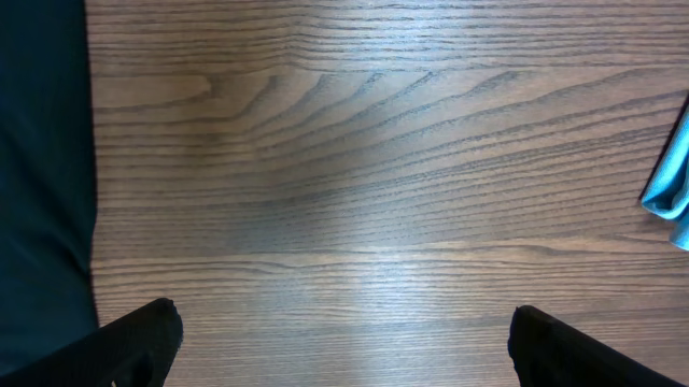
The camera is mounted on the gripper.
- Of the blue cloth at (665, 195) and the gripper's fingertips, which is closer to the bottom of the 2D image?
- the gripper's fingertips
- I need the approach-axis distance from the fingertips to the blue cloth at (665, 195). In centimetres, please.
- 15.3 centimetres
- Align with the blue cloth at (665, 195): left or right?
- right
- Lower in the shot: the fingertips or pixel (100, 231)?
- the fingertips
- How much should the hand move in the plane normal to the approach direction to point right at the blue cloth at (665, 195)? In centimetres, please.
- 23.1 centimetres right, 3.7 centimetres down
